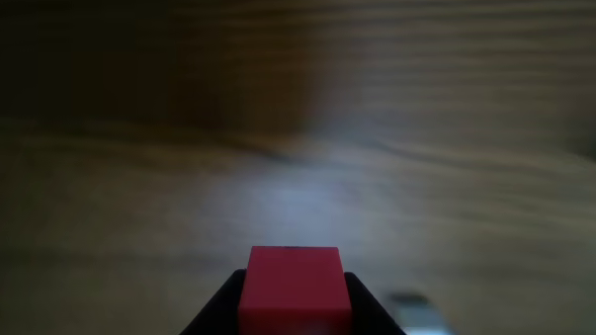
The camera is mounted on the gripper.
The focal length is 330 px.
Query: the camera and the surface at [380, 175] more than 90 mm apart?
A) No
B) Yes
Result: B
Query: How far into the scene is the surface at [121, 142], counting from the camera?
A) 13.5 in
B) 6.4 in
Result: B
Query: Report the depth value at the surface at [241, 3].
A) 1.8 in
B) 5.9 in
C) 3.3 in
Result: B
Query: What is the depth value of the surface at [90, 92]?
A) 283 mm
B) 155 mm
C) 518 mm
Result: B
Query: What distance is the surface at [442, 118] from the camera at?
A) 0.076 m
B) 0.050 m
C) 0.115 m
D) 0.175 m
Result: D
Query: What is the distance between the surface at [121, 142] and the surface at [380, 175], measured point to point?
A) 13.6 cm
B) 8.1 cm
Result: A
